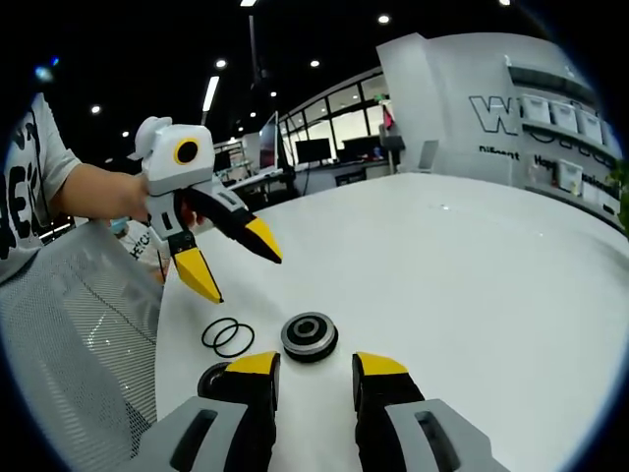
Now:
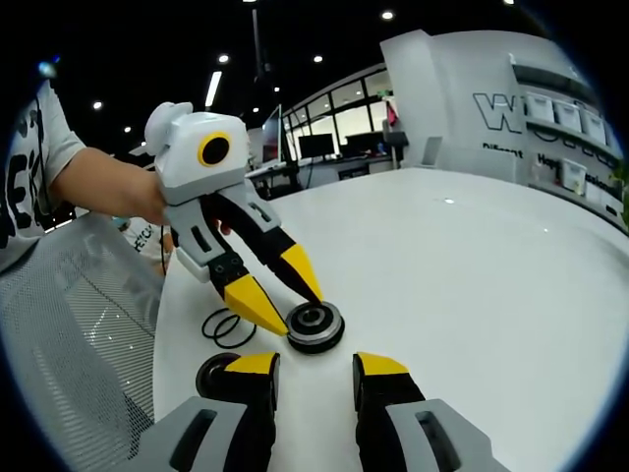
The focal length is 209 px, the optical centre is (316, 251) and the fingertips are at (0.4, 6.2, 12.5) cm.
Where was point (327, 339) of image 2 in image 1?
[322, 349]
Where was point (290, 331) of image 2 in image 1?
[286, 342]
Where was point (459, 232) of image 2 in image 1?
[454, 238]
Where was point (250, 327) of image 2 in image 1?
[248, 337]
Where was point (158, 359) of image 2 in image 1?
[160, 366]
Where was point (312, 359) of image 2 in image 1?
[307, 367]
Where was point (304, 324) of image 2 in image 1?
[299, 335]
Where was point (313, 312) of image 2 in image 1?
[307, 323]
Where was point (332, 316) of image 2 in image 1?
[326, 326]
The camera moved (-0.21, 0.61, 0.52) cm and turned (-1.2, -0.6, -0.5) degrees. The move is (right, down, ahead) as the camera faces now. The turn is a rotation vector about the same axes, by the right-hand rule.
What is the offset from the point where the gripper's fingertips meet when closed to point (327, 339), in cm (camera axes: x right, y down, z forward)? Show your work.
Match in image 1: (322, 349)
Lens distortion: small
Without the rotation = (322, 349) rotated by (1.2, 0.6, 0.5) degrees = (323, 344)
Parallax in y = 344 - 339 = 5 px, too small to triangulate
Depth by eye ≈ 12.9 cm
Right of the camera ≈ 0.8 cm
Down from the camera ≈ 5.8 cm
From the fingertips = (right, down, depth) - fingertips = (0.8, 5.8, 12.9) - (0.4, 6.2, 12.5) = (0.4, -0.4, 0.4) cm
Between the fingers? yes
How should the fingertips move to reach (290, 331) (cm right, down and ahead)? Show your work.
Match in image 1: (286, 342)
Lens distortion: small
Without the rotation = (286, 342) rotated by (1.2, 0.6, 0.5) degrees = (288, 336)
Parallax in y = 336 - 331 = 5 px, too small to triangulate
Depth by eye ≈ 13.8 cm
Right of the camera ≈ -1.8 cm
Down from the camera ≈ 5.6 cm
From the fingertips = (right, down, depth) - fingertips = (-1.8, 5.6, 13.8) - (0.4, 6.2, 12.5) = (-2.2, -0.6, 1.3) cm
Between the fingers? maybe
